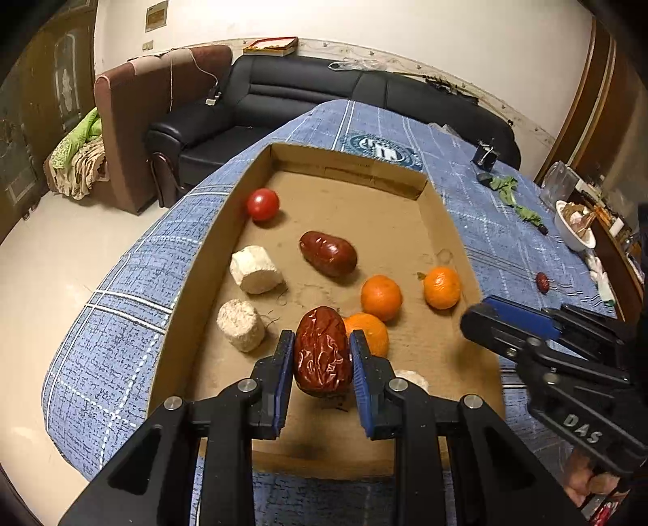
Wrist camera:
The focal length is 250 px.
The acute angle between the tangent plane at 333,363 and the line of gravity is 83 deg.
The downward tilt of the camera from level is 48 deg.
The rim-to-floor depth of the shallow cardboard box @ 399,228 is 28 mm.
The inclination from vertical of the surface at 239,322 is 84 deg.
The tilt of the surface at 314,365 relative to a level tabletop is 24 deg.
